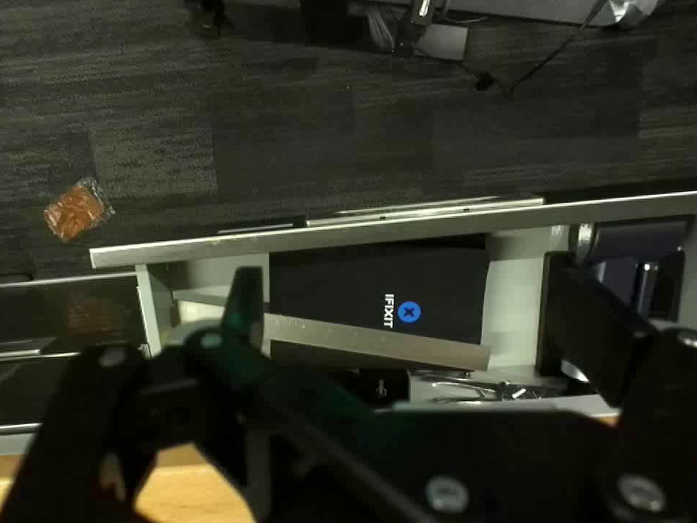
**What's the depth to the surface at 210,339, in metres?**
0.112

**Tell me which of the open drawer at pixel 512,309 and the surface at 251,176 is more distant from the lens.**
surface at 251,176

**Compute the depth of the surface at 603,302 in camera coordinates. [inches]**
5.5

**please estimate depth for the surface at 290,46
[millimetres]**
1238

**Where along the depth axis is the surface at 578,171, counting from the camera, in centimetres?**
128.1

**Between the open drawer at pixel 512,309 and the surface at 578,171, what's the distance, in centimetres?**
84.5

